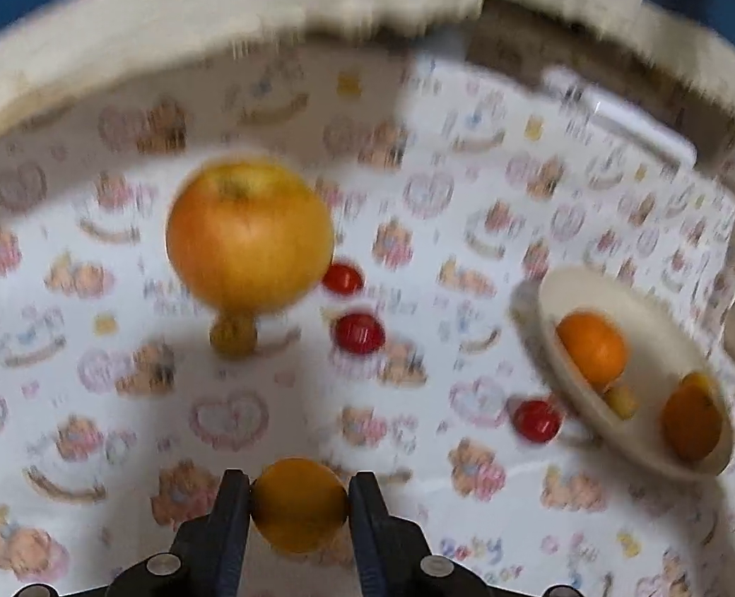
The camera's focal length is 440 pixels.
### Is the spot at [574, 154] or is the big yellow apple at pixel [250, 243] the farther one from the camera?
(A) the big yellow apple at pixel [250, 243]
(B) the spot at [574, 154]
(B) the spot at [574, 154]

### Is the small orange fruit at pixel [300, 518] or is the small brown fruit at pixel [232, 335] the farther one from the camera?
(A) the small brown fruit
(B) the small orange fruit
(A) the small brown fruit

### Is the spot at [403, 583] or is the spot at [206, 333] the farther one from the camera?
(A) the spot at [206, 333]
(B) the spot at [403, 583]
(A) the spot at [206, 333]

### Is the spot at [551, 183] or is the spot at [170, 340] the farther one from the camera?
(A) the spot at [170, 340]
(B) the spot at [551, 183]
(B) the spot at [551, 183]

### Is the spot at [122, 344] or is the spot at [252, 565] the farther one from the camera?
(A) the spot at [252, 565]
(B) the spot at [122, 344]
(B) the spot at [122, 344]

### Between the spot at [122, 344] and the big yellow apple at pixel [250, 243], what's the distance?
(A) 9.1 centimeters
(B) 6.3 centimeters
(A) 9.1 centimeters

